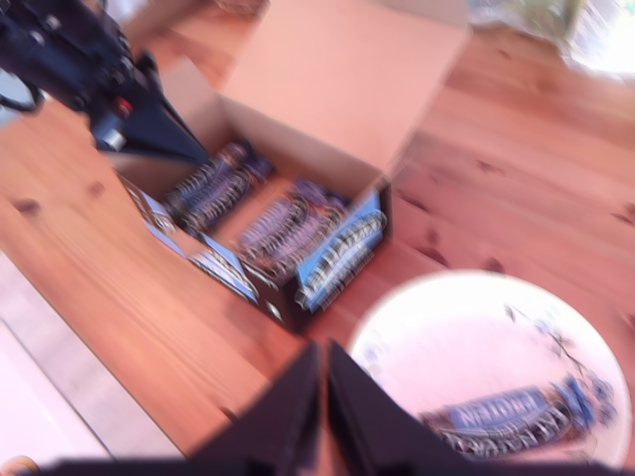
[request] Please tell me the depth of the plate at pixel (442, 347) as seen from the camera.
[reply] ~41.6 centimeters.
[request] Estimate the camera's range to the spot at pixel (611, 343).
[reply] ~40.9 centimeters.
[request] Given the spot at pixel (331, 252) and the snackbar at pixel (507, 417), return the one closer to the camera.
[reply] The snackbar at pixel (507, 417).
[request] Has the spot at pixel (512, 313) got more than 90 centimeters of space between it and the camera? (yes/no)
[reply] No.
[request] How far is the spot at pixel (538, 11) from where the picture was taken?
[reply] ~66.0 centimeters.
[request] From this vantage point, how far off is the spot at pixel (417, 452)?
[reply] ~7.9 centimeters.
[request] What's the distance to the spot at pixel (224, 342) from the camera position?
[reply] ~46.0 centimeters.
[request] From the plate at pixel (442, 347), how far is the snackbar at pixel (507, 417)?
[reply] ~7.7 centimeters.
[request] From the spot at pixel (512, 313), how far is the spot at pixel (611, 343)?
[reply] ~7.9 centimeters.
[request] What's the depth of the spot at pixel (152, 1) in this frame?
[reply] ~87.2 centimeters.
